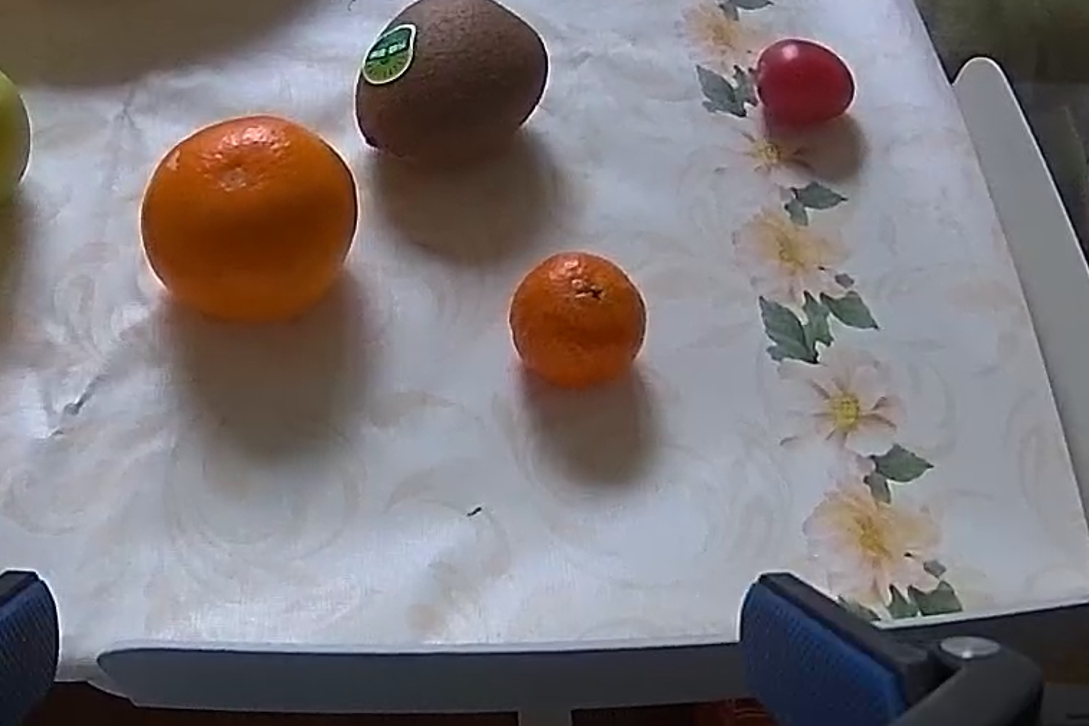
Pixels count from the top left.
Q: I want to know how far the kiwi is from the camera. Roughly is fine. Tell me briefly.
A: Looks like 291 mm.
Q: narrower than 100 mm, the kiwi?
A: yes
